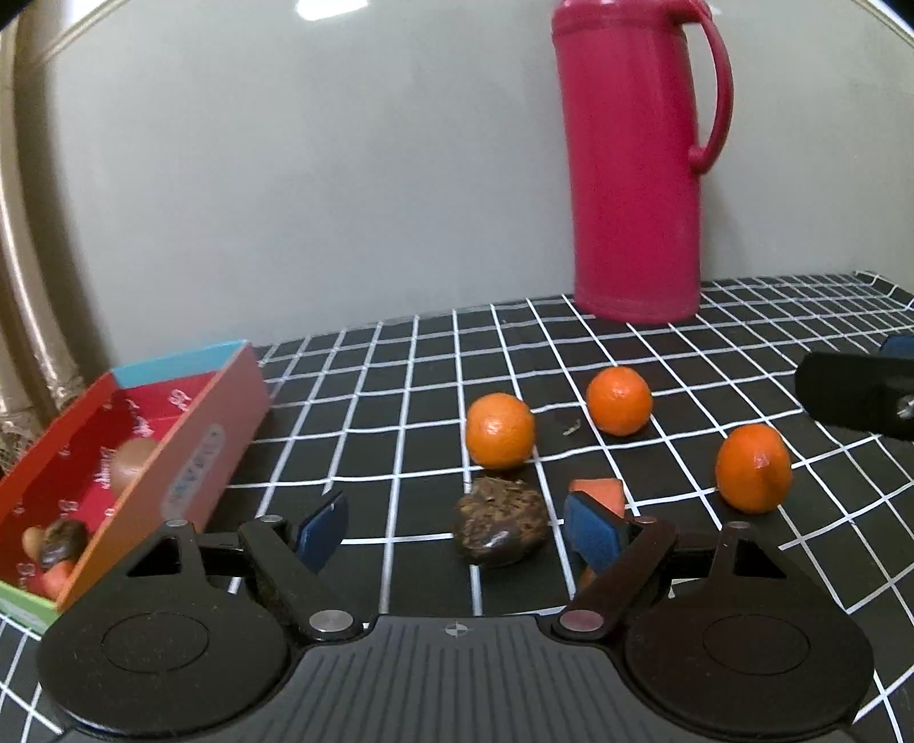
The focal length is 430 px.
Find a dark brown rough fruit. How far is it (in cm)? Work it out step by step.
Position in the image: (502, 517)
Opposite edges: (455, 519), (548, 526)
Size in the image = sqrt((548 - 455)^2 + (526 - 519)^2) = 93 px
True size ≈ 3.9 cm
Distance = focal length * true size / size in the image = 430 * 3.9 / 93 = 18.0 cm
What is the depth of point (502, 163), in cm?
39.7
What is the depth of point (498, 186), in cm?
41.0
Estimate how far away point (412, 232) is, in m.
0.43
